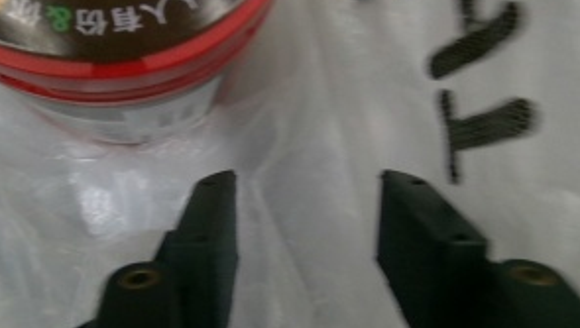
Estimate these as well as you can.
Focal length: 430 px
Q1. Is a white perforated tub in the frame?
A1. No.

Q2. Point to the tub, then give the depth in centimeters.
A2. x=81, y=20, 5.6 centimeters

